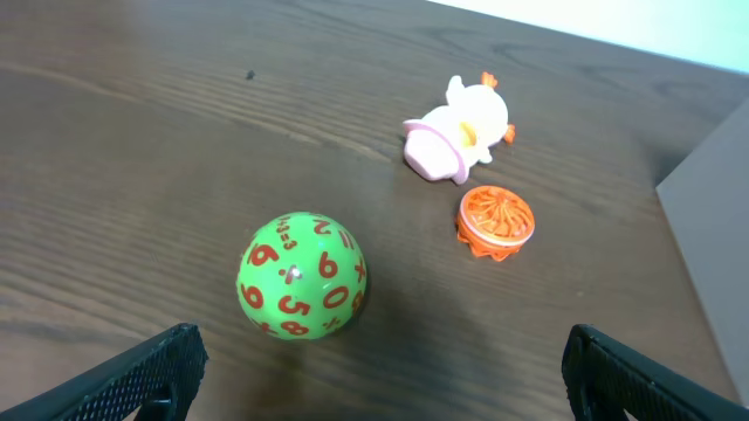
Input: in the picture, is the pink-and-white toy at (451,138) down or up relative to the orange disc toy at (495,215)?
Output: up
Input: left or right: gripper position relative to the orange disc toy at (495,215) in the image?
Output: left
Input: In the picture, does the pink-and-white toy at (451,138) sit to the left or to the right of the jaws of the gripper?
Output: right
Input: Will the fingertips go beyond the pink-and-white toy at (451,138) if the gripper is pushed forward 15cm?
Output: no
